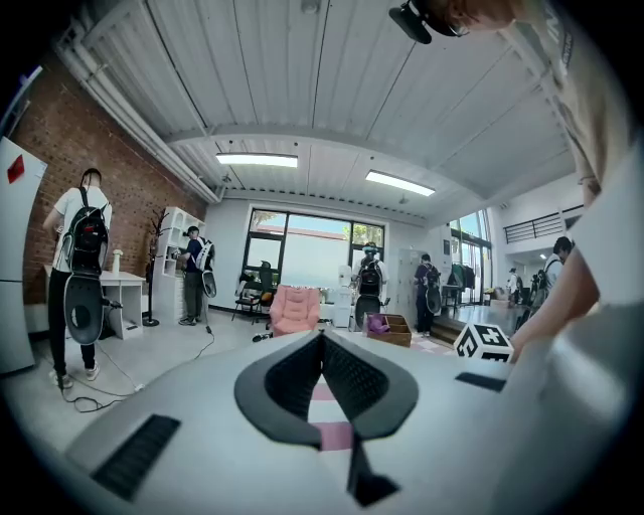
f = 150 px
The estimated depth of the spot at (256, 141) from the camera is 73 in.
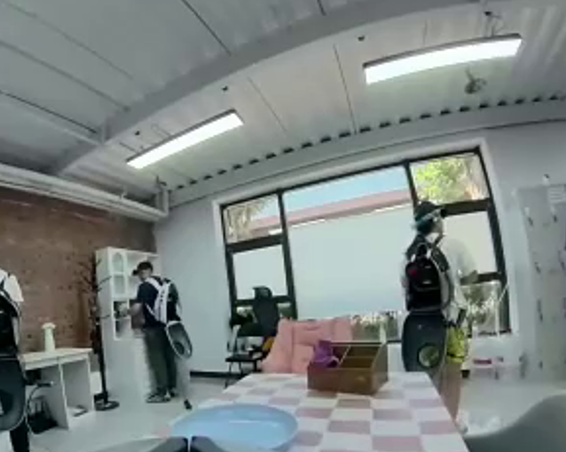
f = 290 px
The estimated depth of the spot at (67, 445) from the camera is 59 in.
